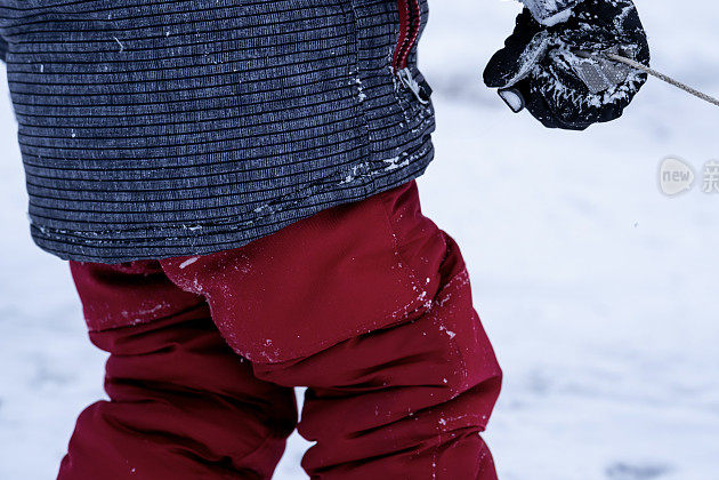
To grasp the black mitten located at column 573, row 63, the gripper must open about 10.7 cm.
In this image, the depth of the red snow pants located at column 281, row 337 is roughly 103.6 cm.
